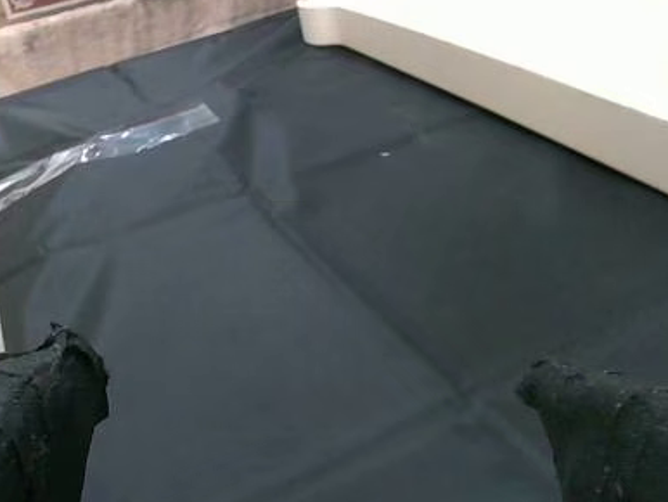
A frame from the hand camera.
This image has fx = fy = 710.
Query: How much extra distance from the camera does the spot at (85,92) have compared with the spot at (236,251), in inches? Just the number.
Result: 10.5
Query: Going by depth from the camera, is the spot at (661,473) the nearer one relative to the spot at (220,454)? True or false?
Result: true
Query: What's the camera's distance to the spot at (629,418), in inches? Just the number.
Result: 3.3
